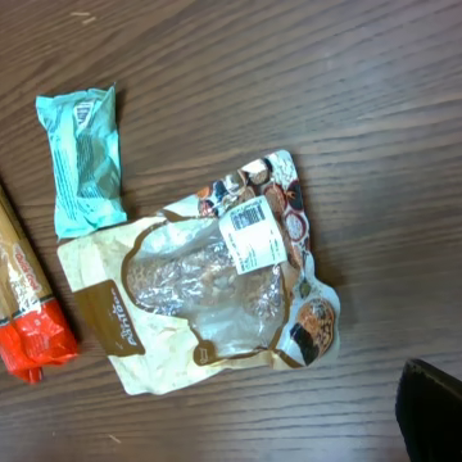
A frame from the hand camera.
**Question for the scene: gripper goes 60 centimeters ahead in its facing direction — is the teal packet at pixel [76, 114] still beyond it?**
nope

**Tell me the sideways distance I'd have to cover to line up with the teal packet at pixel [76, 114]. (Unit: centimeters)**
left 9.5

